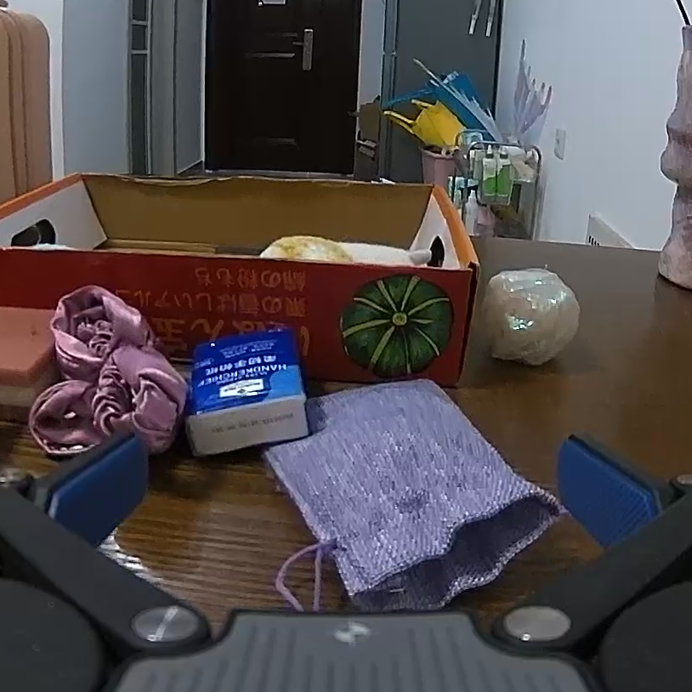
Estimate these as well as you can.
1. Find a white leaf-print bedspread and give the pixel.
white leaf-print bedspread not found
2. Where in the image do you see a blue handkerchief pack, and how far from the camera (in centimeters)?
(247, 387), 27.4 centimeters
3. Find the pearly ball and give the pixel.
(528, 314)
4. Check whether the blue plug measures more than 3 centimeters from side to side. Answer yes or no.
not in view
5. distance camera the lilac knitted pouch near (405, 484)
21.1 centimeters
